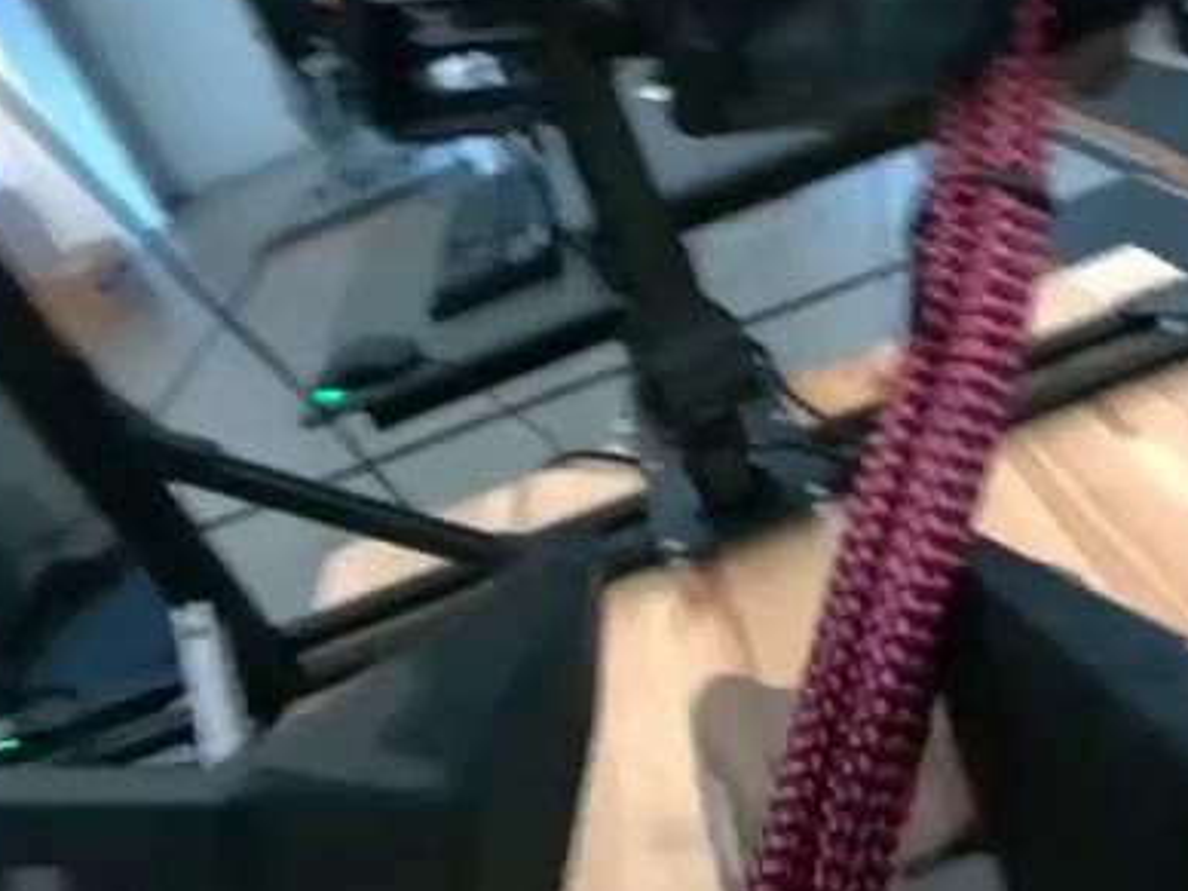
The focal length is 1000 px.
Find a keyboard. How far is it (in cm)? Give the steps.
Pixel: (500, 234)
Opposite edges: (438, 258), (550, 216)
Size in the image = sqrt((550 - 438)^2 + (258 - 216)^2) = 120 px
Actual size: about 14.8 cm
Depth = focal length * actual size / size in the image = 1000 * 14.8 / 120 = 123.3 cm
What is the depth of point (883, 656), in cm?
9.6
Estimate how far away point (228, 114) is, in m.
5.527
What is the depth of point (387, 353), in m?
1.013
